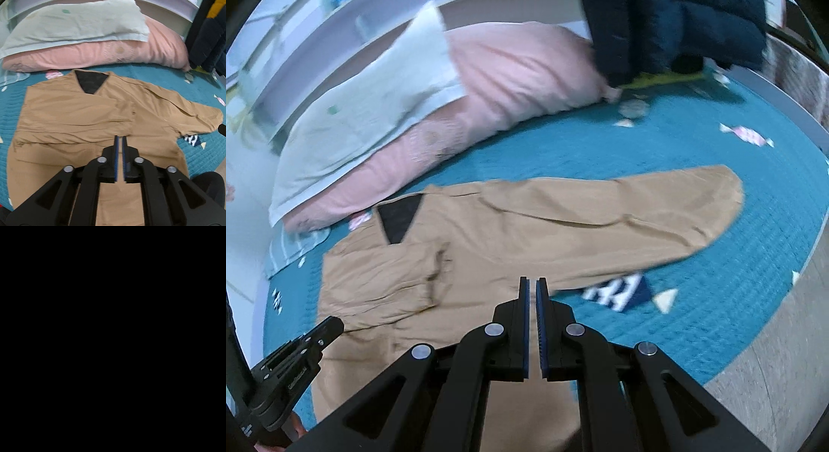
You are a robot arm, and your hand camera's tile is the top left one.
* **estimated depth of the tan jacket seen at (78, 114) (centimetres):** 27.7
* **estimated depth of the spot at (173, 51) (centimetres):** 39.6
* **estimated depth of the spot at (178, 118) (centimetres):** 29.2
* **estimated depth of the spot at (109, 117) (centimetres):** 28.2
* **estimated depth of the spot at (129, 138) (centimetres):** 25.0
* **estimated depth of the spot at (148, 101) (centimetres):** 32.6
